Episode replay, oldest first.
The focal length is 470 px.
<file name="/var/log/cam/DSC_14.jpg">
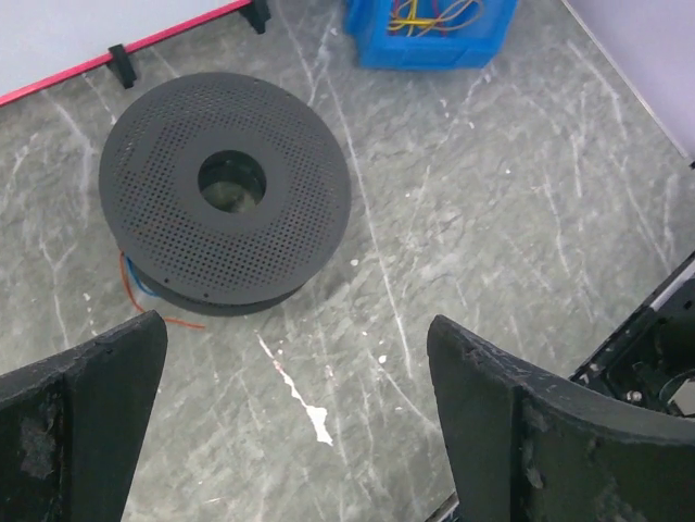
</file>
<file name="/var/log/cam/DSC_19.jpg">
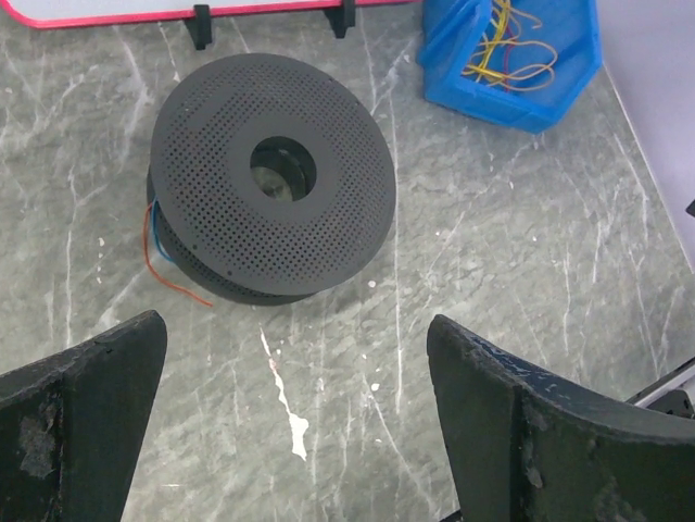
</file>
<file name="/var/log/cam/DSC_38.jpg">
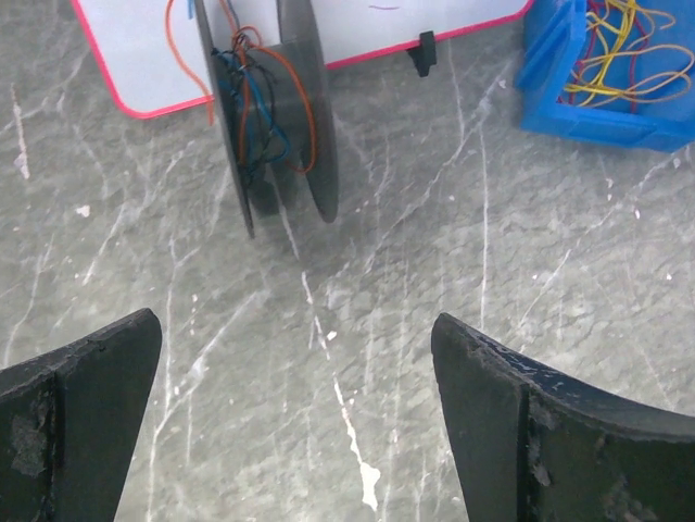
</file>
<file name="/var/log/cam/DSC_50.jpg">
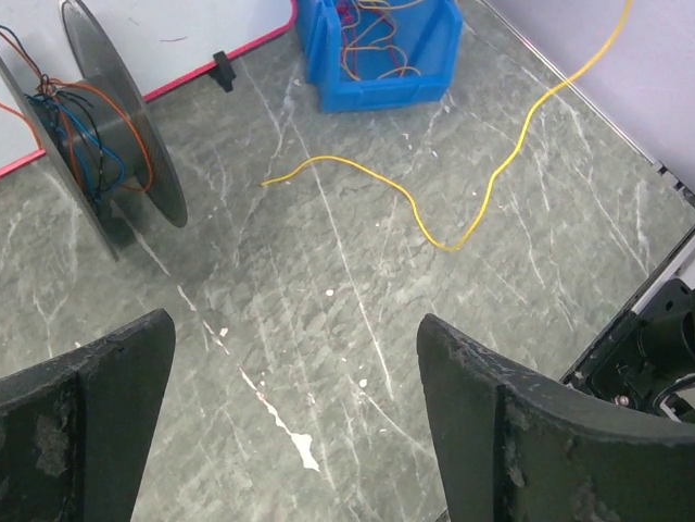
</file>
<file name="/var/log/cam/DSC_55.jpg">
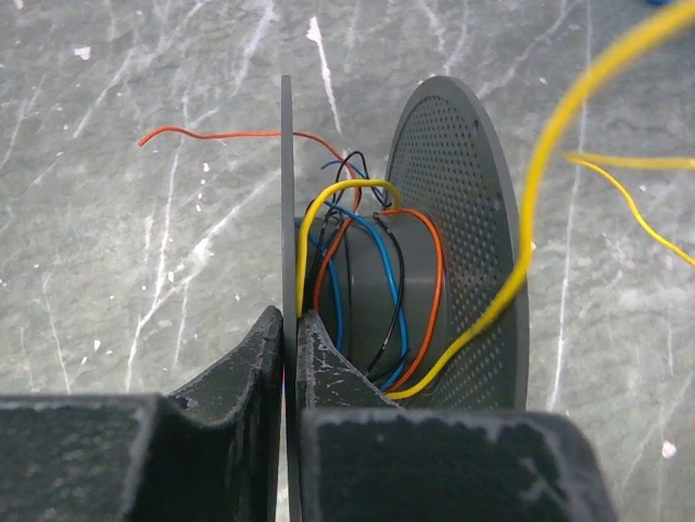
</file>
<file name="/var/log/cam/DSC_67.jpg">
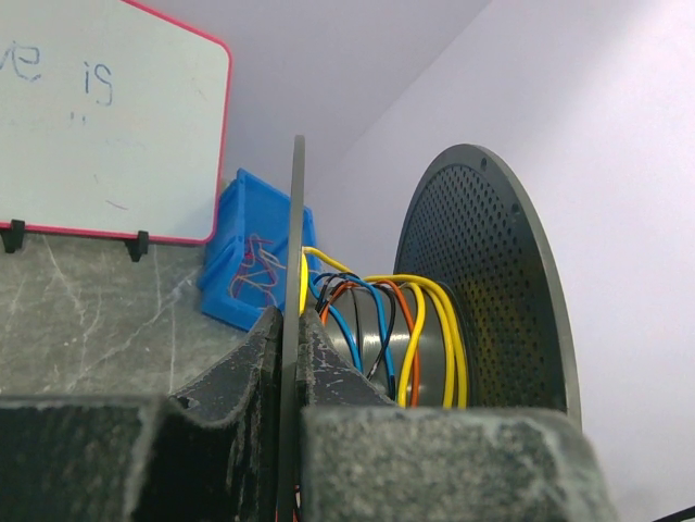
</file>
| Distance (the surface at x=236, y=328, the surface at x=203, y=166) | 241 millimeters |
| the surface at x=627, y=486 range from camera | 678 millimeters |
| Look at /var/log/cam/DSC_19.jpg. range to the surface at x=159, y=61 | 407 millimeters |
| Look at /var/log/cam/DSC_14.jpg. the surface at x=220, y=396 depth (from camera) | 386 millimeters |
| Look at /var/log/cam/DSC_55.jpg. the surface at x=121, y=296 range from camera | 313 millimeters |
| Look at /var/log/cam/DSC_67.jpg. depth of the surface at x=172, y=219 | 644 millimeters |
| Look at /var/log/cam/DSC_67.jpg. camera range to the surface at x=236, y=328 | 671 millimeters |
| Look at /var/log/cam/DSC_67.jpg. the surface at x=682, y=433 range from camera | 646 millimeters |
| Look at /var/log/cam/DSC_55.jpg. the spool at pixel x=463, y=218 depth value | 166 millimeters |
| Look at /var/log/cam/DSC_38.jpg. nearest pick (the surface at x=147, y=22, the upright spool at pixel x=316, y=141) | The upright spool at pixel x=316, y=141 |
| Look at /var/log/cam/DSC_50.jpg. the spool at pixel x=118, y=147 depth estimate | 351 millimeters |
